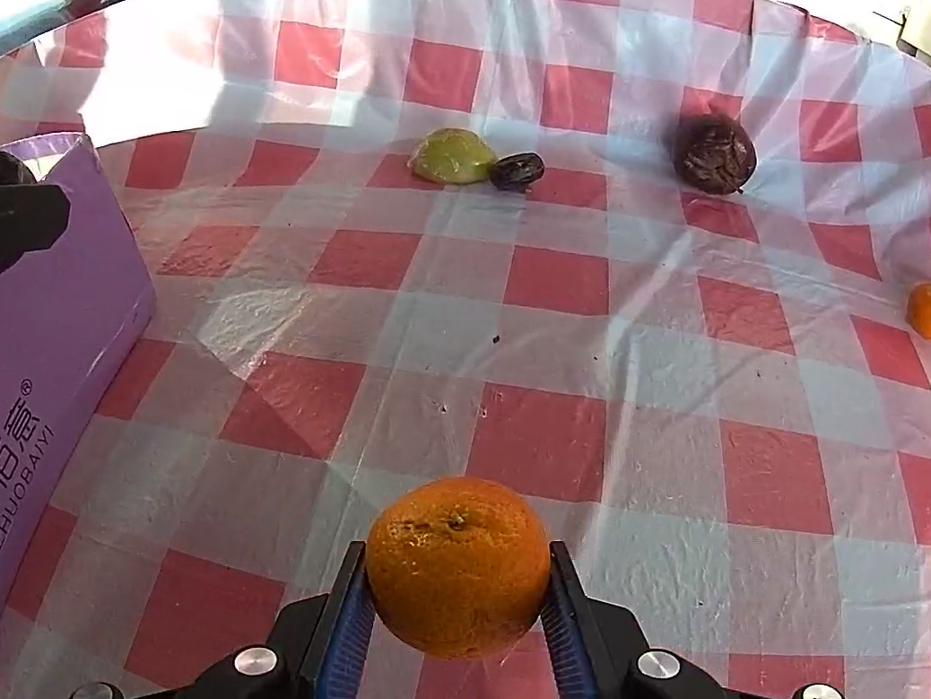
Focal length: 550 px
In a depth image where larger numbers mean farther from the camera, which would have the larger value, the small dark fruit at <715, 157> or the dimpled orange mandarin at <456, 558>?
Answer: The small dark fruit
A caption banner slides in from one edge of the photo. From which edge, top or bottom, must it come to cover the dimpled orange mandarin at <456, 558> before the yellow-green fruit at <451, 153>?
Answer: Bottom
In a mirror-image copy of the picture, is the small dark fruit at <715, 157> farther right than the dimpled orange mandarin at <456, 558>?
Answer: No
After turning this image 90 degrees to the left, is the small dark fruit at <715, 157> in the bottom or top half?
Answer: Top
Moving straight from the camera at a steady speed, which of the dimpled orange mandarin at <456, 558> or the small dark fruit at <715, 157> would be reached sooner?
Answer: The dimpled orange mandarin
